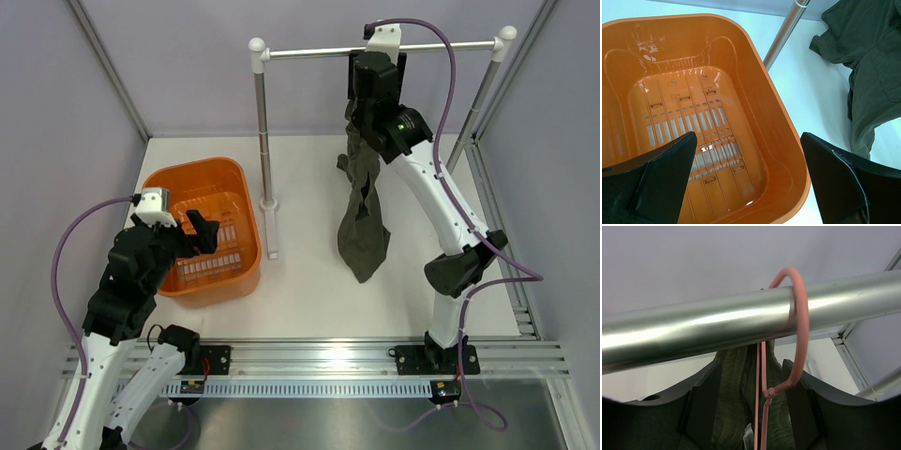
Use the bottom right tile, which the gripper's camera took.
Input: Would the gripper have to move left or right to meet the rail located at (686, 326)?
Output: Left.
Input: Camera distance of the rail located at (686, 326) (cm)?
Output: 5.7 cm.
